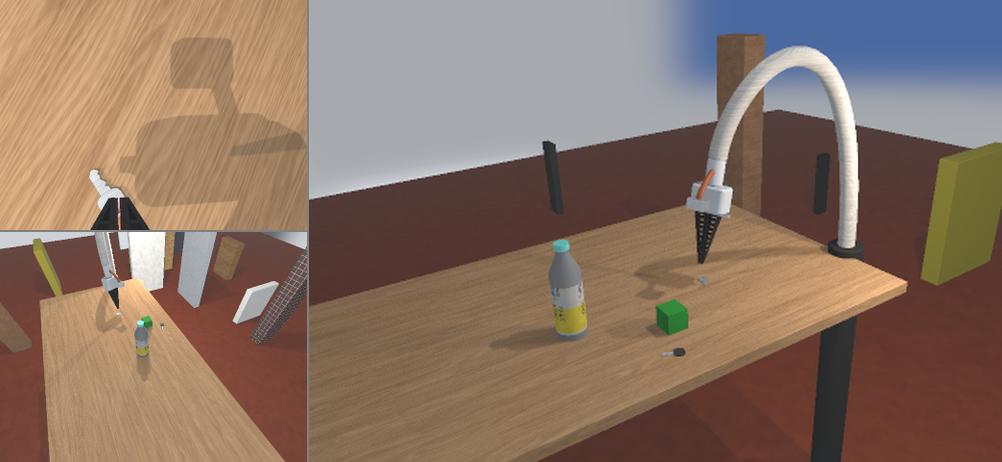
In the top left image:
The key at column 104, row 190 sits 5 centimeters from the gripper's fingertips.
